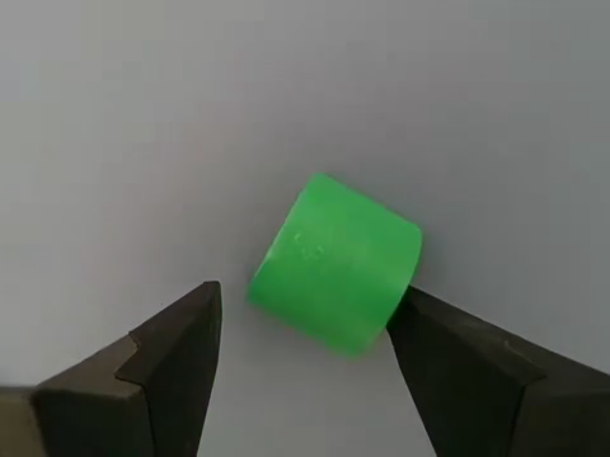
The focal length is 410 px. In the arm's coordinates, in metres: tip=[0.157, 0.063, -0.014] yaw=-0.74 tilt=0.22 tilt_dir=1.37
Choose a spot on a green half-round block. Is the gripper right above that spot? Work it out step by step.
Green half-round block: at (331, 283)
Spot straight below the gripper: (305, 304)
Error right in the image ≈ 0.006 m
Error up in the image ≈ 0.012 m
Image right, in the arm's axes = (cos(yaw), sin(yaw)) = (cos(-0.74), sin(-0.74)) = (0.738, -0.674)
Image up, in the arm's axes = (-sin(yaw), cos(yaw)) = (0.674, 0.738)
Move = error right · image right + error up · image up = 0.006 · (0.738, -0.674) + 0.012 · (0.674, 0.738) = (0.013, 0.005) m
New position = tip + move = (0.157, 0.063) + (0.013, 0.005) = (0.170, 0.068) m
Distance to move = √(0.013² + 0.005²) = 0.014 m
Lined up (within 0.02 m)? 0.014 < 0.02, so yes
